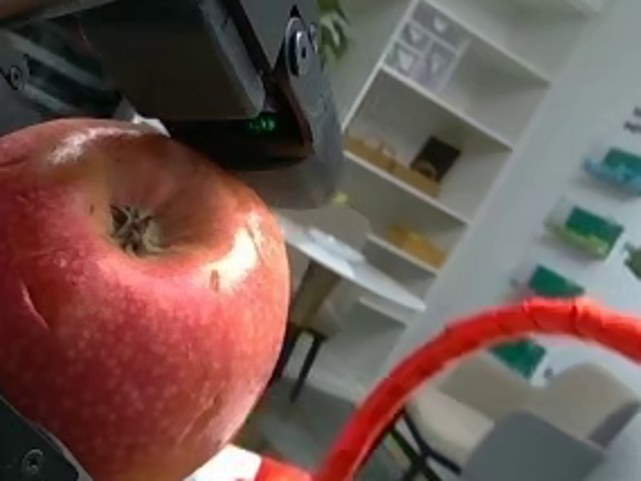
Question: What's the as-the-crow-flies distance from the surface at (606,174) to the apple at (106,286)? Report lengths in m. Round it. Leave out the unit.
Answer: 3.8

Question: Depth reading at the apple at (106,286)? Report lengths in m. Round it. Leave out the unit.
Answer: 0.1

Question: Judging from the image, how far is the surface at (264,95) from the surface at (579,216)? Report lengths in m. Round it. Leave out the unit.
Answer: 3.8

